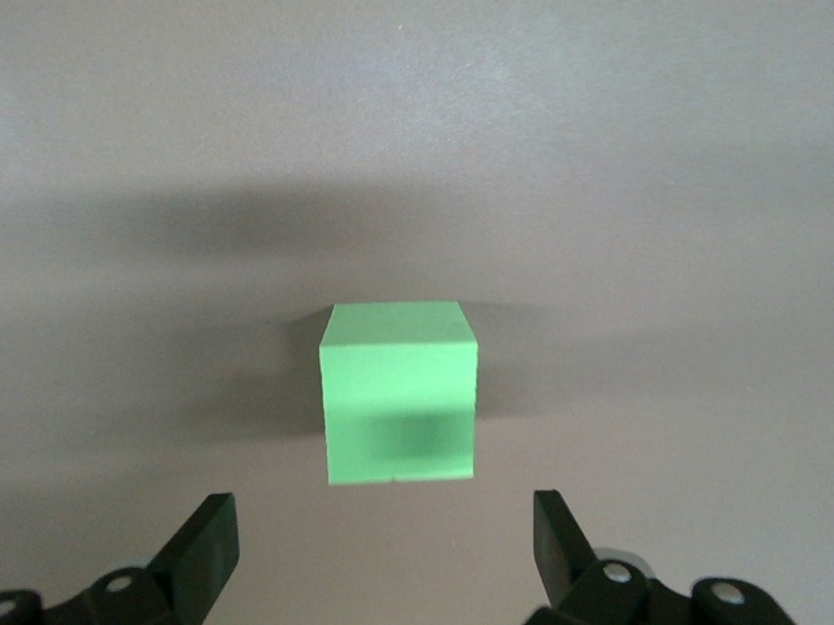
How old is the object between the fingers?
The photo can't show how old it is.
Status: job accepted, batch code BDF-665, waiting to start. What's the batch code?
The batch code is BDF-665.
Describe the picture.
A green block sits on a plain grey surface, with two black gripper fingers reaching in from the bottom of the view.
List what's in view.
Green block, two black gripper fingers, grey surface
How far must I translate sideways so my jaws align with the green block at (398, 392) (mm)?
3 mm to the right
